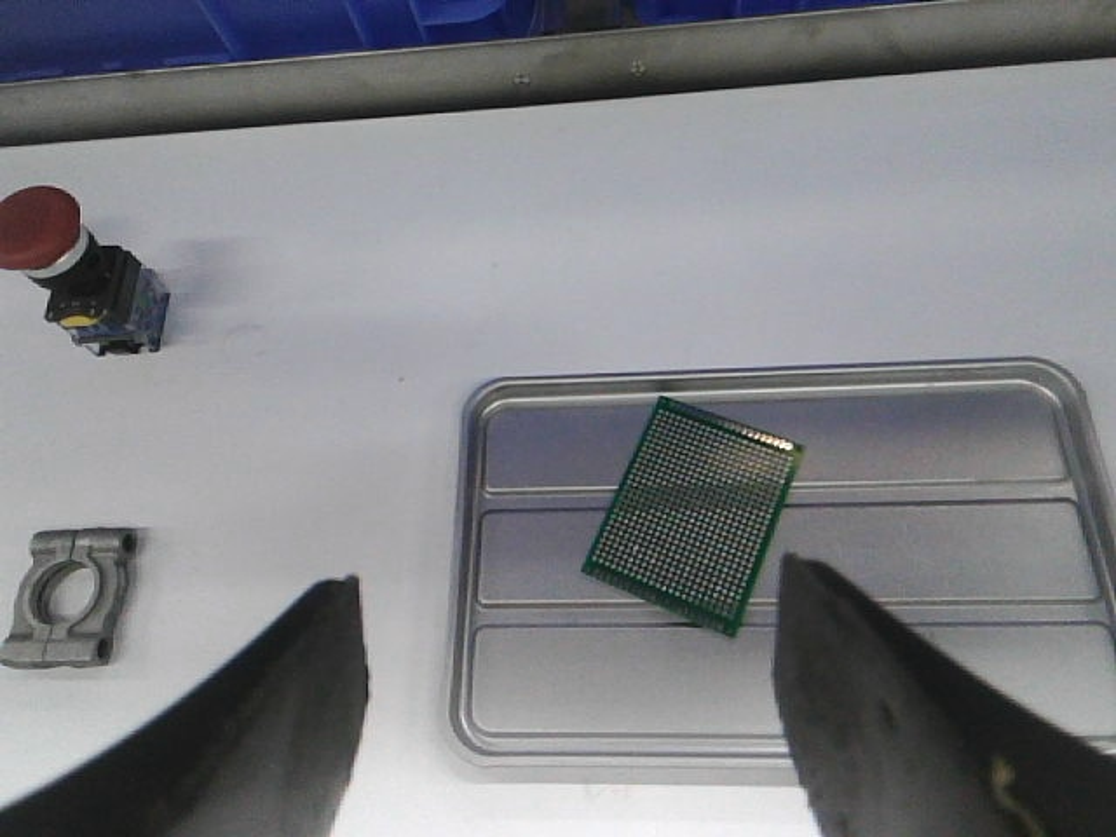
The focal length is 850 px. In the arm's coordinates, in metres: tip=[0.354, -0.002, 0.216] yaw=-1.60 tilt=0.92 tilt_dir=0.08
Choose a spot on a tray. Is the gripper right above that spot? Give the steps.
Tray: pixel (951, 489)
Going straight down, the gripper lands at: (662, 800)
Error right in the picture ≈ 0.115 m
Error up in the picture ≈ 0.097 m
Picture right, in the arm's axes = (cos(yaw), sin(yaw)) = (cos(-1.60), sin(-1.60)) = (-0.029, -1.000)
Picture up, in the arm's axes = (-sin(yaw), cos(yaw)) = (1.000, -0.029)
Move = error right × picture right + error up × picture up = 0.115 × (-0.029, -1.000) + 0.097 × (1.000, -0.029) = (0.094, -0.118) m
New position = tip + move = (0.354, -0.002) + (0.094, -0.118) = (0.448, -0.120) m
Length of the move = √(0.094² + (-0.118)²) = 0.151 m
Lined up (within 0.02 m)? 0.151 ≥ 0.02, so no
